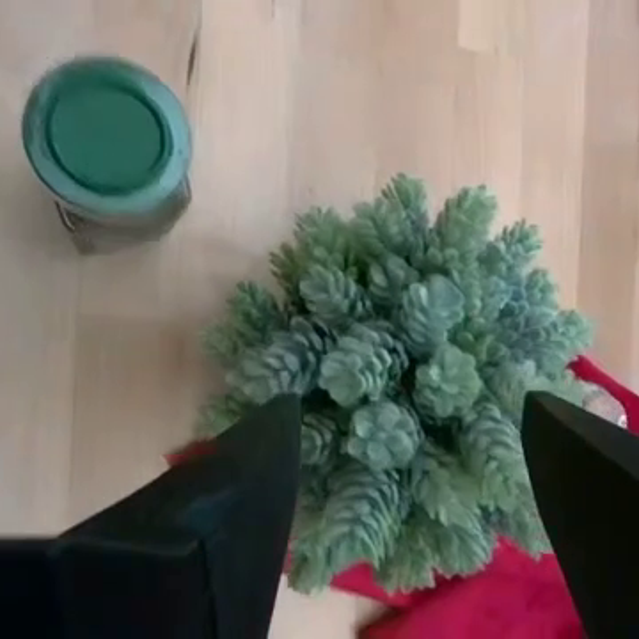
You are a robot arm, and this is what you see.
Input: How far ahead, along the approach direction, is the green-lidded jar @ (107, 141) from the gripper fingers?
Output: 7.1 cm
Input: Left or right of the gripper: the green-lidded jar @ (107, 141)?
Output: left
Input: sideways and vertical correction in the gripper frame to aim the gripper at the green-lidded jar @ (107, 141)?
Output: left: 8.0 cm / up: 4.7 cm
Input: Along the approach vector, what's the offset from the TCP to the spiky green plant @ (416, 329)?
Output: 6.3 cm
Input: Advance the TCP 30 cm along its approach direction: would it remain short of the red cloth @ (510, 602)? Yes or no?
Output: no
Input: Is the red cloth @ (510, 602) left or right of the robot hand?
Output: right
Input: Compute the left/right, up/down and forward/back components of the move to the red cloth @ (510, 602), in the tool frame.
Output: right: 7.5 cm / down: 20.2 cm / forward: 14.6 cm
